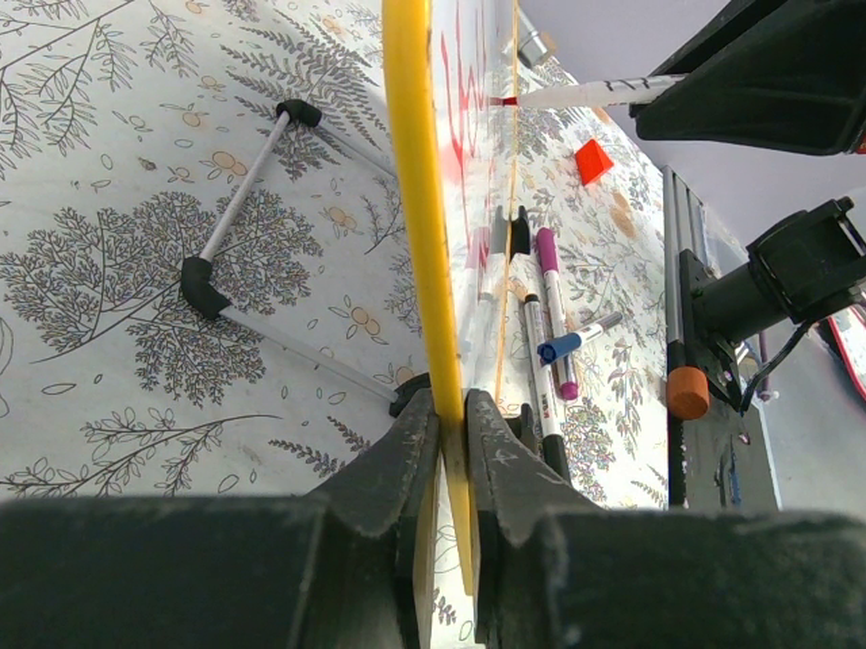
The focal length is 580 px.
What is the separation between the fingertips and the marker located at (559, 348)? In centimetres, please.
20.2 cm.

